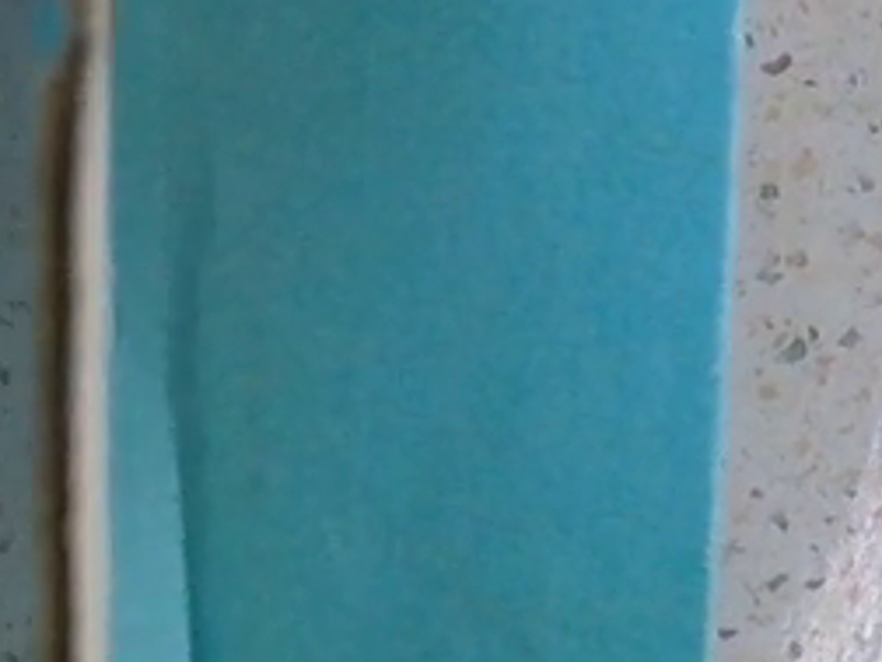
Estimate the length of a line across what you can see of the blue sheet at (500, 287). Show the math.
Physical size: about 2.5 cm
Endpoints: (121, 279), (723, 292)
Size in the image = sqrt((723 - 121)^2 + (292 - 279)^2) = 602 px
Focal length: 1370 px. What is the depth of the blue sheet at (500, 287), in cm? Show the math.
Depth = focal length * physical size / size in the image = 1370 * 2.5 / 602 = 5.7 cm
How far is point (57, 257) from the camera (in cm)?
18.8
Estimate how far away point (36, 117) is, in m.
0.19
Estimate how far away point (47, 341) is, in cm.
18.9
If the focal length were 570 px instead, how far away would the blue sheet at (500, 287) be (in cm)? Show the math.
Depth = focal length * physical size / size in the image = 570 * 2.5 / 602 = 2.4 cm
